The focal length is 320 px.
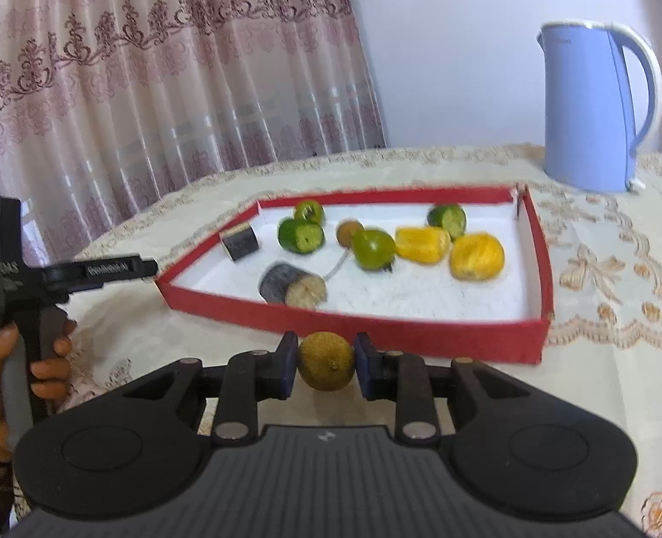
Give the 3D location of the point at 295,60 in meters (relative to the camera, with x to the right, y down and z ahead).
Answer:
(-0.134, -0.805, 1.045)

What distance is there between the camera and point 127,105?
74.2 cm

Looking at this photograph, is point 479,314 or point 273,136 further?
point 273,136

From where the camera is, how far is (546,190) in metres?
0.331

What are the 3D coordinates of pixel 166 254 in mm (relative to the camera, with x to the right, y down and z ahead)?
(-234, -19, 413)

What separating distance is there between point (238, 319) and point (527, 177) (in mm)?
407

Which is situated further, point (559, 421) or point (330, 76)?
point (330, 76)

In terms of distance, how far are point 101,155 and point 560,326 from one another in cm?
110.4

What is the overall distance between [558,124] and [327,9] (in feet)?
3.872

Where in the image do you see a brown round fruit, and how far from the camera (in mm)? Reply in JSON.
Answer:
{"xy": [326, 361], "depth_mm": 120}

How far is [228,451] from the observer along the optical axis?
5.0cm

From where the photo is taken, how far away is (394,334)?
0.563ft

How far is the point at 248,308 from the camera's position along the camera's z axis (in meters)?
0.215

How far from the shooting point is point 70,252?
79.6cm

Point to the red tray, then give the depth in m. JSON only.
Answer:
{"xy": [421, 332], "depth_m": 0.162}

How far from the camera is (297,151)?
114.0cm

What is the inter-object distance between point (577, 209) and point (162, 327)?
44.7 centimetres

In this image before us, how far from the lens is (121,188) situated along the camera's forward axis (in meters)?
0.831

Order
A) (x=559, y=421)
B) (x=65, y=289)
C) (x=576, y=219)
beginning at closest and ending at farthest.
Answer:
(x=559, y=421) < (x=65, y=289) < (x=576, y=219)
